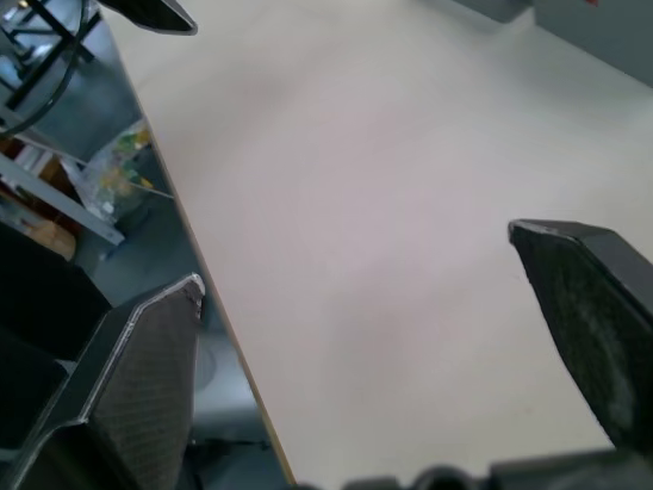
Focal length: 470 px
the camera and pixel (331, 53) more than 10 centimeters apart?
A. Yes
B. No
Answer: A
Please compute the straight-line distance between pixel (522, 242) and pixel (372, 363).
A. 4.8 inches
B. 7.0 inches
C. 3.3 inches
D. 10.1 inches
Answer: C
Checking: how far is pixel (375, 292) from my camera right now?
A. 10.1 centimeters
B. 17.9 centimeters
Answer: B
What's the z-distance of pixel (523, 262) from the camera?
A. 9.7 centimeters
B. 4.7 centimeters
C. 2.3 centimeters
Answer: A
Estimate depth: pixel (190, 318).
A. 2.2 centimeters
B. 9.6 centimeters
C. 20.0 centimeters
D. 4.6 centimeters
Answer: B
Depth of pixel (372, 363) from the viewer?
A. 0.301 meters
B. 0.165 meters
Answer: B
